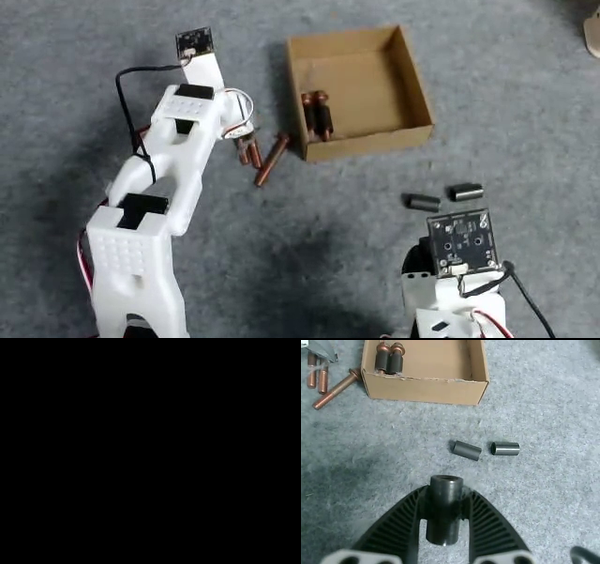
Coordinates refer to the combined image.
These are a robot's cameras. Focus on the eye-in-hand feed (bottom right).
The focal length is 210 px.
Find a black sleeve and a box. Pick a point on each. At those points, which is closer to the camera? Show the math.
Black sleeve: pixel (446, 515), depth ≈ 10.7 cm
Box: pixel (424, 384), depth ≈ 26.0 cm
Depths: 10.7 < 26.0
Answer: black sleeve
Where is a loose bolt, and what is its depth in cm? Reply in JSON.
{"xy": [336, 387], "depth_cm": 26.7}
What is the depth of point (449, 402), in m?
0.299
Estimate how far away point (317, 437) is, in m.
0.245
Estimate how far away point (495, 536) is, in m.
0.084
